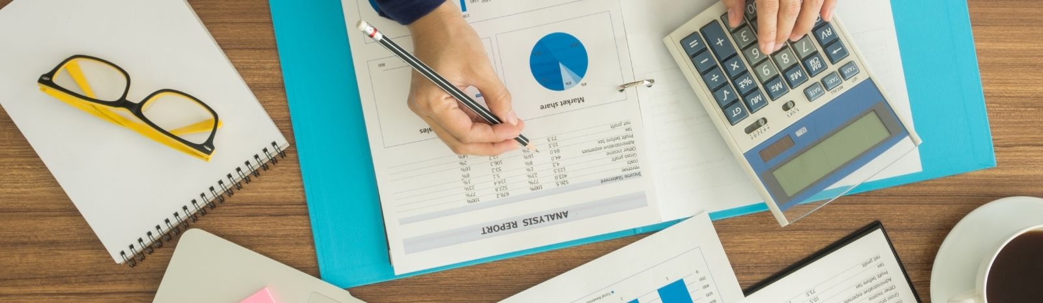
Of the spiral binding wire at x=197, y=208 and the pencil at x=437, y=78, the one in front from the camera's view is the pencil.
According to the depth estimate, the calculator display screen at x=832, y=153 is 23 inches from the camera.
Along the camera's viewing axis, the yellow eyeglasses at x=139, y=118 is 23 inches out.
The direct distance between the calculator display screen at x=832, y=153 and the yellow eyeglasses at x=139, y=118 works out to 21 inches.
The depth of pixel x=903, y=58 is 24 inches.
